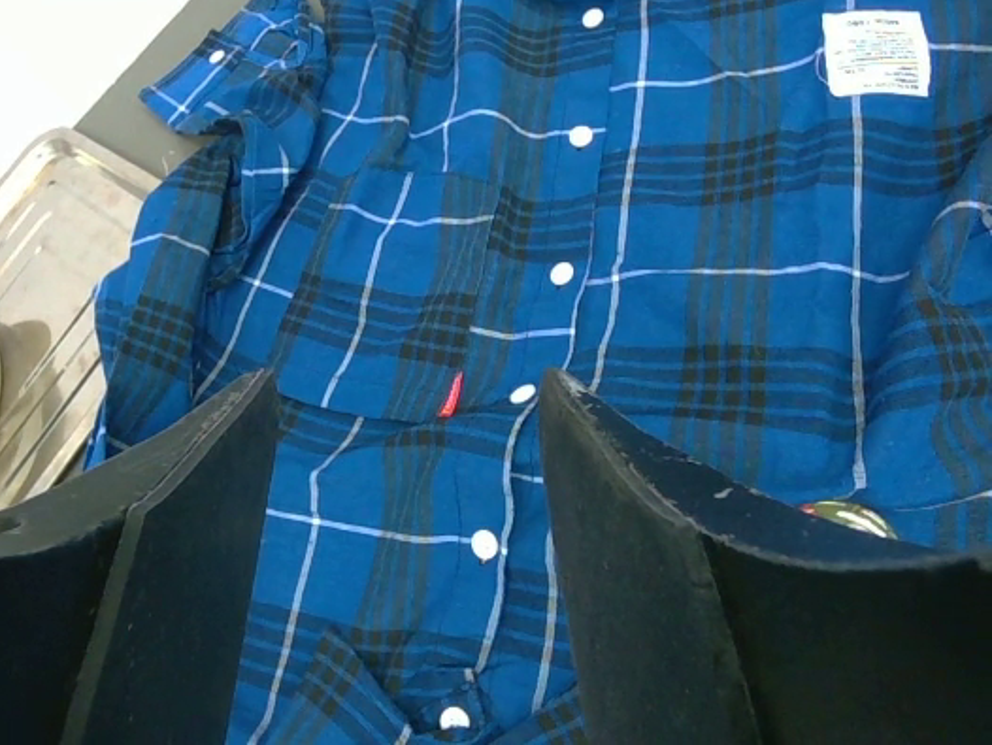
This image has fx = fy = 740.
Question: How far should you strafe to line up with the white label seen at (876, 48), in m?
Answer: It's 0.230 metres to the right.

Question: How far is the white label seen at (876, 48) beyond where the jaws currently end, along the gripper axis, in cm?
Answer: Roughly 24.2 centimetres.

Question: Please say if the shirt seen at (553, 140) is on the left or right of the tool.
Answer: Hmm, right.

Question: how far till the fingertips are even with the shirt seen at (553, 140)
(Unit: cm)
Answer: About 25.7 centimetres along the axis.

